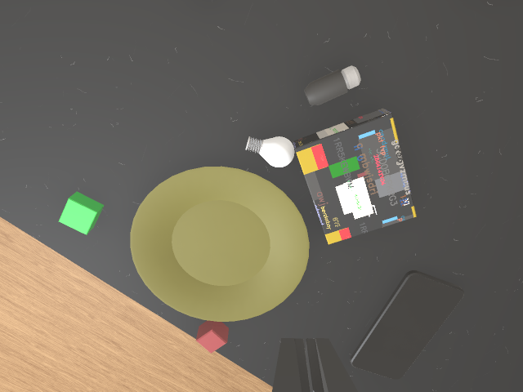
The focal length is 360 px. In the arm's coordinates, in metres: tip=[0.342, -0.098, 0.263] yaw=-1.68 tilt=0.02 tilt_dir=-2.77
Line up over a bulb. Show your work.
Bulb: pixel (273, 150)
Where the gripper would land: (273, 132)
Error right in the picture ≈ -0.002 m
Error up in the picture ≈ -0.010 m
Picture right, in the arm's axes = (cos(yaw), sin(yaw)) = (cos(-1.68), sin(-1.68)) = (-0.109, -0.994)
Picture up, in the arm's axes = (-sin(yaw), cos(yaw)) = (0.994, -0.109)
Move = error right × picture right + error up × picture up = -0.002 × (-0.109, -0.994) + (-0.010) × (0.994, -0.109) = (-0.010, 0.003) m
Target = tip + move = (0.342, -0.098) + (-0.010, 0.003) = (0.332, -0.095) m
Distance to move = √((-0.010)² + 0.003²) = 0.010 m
Lined up before the move (within 0.02 m)? 0.010 < 0.02, so yes
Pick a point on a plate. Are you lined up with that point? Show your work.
Plate: pixel (219, 243)
Where the gripper would land: (273, 132)
Error right in the picture ≈ -0.060 m
Error up in the picture ≈ -0.121 m
Picture right, in the arm's axes = (cos(yaw), sin(yaw)) = (cos(-1.68), sin(-1.68)) = (-0.109, -0.994)
Picture up, in the arm's axes = (-sin(yaw), cos(yaw)) = (0.994, -0.109)
Move = error right × picture right + error up × picture up = -0.060 × (-0.109, -0.994) + (-0.121) × (0.994, -0.109) = (-0.114, 0.073) m
Target = tip + move = (0.342, -0.098) + (-0.114, 0.073) = (0.228, -0.025) m
Distance to move = √((-0.114)² + 0.073²) = 0.135 m
Lined up (within 0.02 m)? 0.135 ≥ 0.02, so no
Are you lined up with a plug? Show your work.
Plug: pixel (332, 85)
Where the gripper would land: (273, 132)
Error right in the picture ≈ 0.049 m
Error up in the picture ≈ 0.046 m
Picture right, in the arm's axes = (cos(yaw), sin(yaw)) = (cos(-1.68), sin(-1.68)) = (-0.109, -0.994)
Picture up, in the arm's axes = (-sin(yaw), cos(yaw)) = (0.994, -0.109)
Move = error right × picture right + error up × picture up = 0.049 × (-0.109, -0.994) + 0.046 × (0.994, -0.109) = (0.040, -0.054) m
Target = tip + move = (0.342, -0.098) + (0.040, -0.054) = (0.382, -0.152) m
Distance to move = √(0.040² + (-0.054)²) = 0.067 m
Lined up (within 0.02 m)? 0.067 ≥ 0.02, so no
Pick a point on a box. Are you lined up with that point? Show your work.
Box: pixel (356, 175)
Where the gripper would land: (273, 132)
Error right in the picture ≈ 0.076 m
Error up in the picture ≈ -0.036 m
Picture right, in the arm's axes = (cos(yaw), sin(yaw)) = (cos(-1.68), sin(-1.68)) = (-0.109, -0.994)
Picture up, in the arm's axes = (-sin(yaw), cos(yaw)) = (0.994, -0.109)
Move = error right × picture right + error up × picture up = 0.076 × (-0.109, -0.994) + (-0.036) × (0.994, -0.109) = (-0.044, -0.072) m
Target = tip + move = (0.342, -0.098) + (-0.044, -0.072) = (0.298, -0.170) m
Distance to move = √((-0.044)² + (-0.072)²) = 0.084 m
Lined up (within 0.02 m)? 0.084 ≥ 0.02, so no
